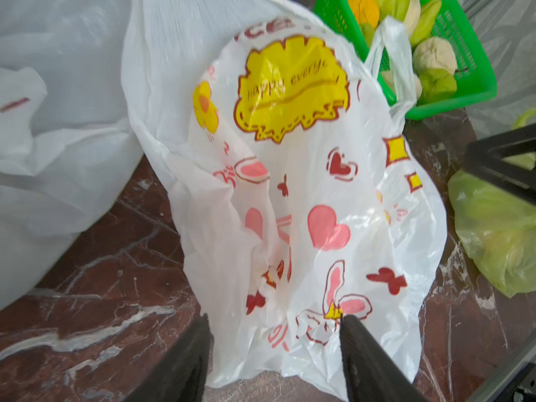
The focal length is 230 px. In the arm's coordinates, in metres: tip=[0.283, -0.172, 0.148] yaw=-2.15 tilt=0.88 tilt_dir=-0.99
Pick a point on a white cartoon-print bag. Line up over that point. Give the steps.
White cartoon-print bag: at (277, 115)
Spot straight below the gripper: (211, 299)
Offset right in the picture ≈ 0.012 m
Offset up in the picture ≈ 0.117 m
Picture right, in the arm's axes = (cos(yaw), sin(yaw)) = (cos(-2.15), sin(-2.15)) = (-0.547, -0.837)
Picture up, in the arm's axes = (-sin(yaw), cos(yaw)) = (0.837, -0.547)
Move = offset right × picture right + offset up × picture up = 0.012 × (-0.547, -0.837) + 0.117 × (0.837, -0.547) = (0.091, -0.074) m
New position = tip + move = (0.283, -0.172) + (0.091, -0.074) = (0.374, -0.246) m
Distance to move = √(0.091² + (-0.074)²) = 0.117 m
Lined up before the move (within 0.02 m)? 0.117 ≥ 0.02, so no
